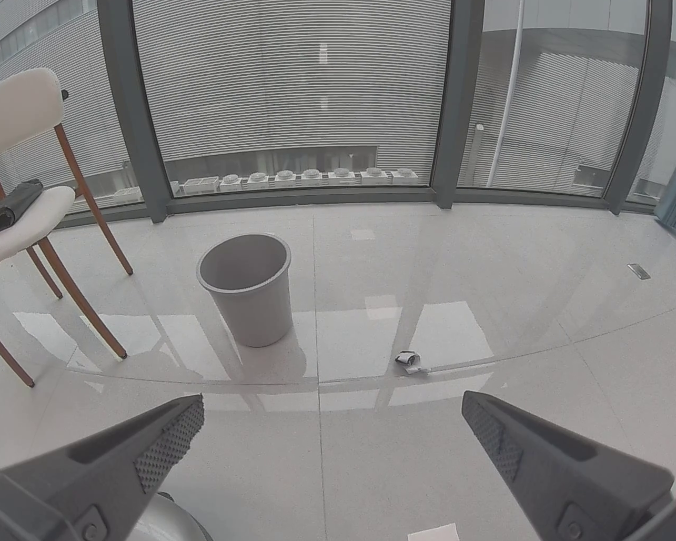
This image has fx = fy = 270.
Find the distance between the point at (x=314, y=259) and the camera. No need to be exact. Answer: 0.99m
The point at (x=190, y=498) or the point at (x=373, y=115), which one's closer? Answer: the point at (x=190, y=498)
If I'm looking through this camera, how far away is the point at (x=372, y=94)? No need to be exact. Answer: 1.10m
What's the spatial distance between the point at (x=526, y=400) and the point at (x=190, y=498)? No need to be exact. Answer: 0.79m
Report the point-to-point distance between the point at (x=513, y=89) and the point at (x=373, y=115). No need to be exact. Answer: 0.73m
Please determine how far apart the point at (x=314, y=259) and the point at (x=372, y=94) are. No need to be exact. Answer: 0.79m
